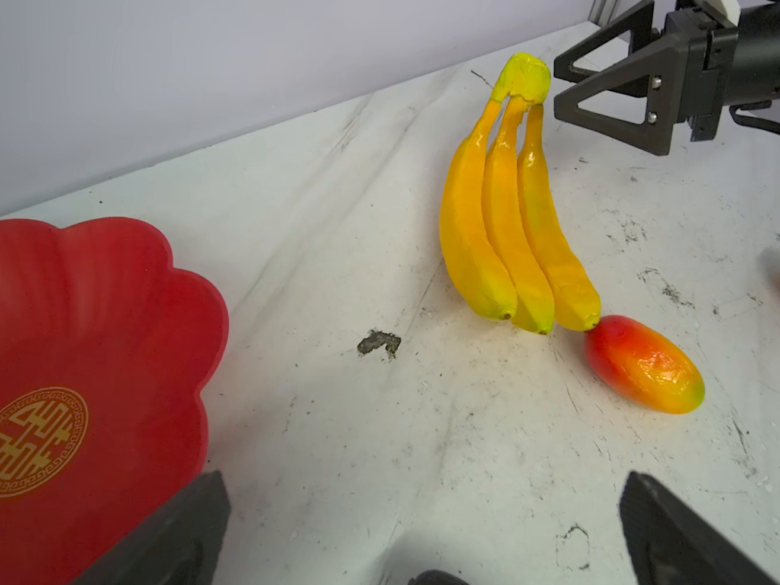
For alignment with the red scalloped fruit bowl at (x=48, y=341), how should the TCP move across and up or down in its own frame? Left: 26 cm; down: 8 cm
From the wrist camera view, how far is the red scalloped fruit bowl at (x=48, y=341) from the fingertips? About 32 cm
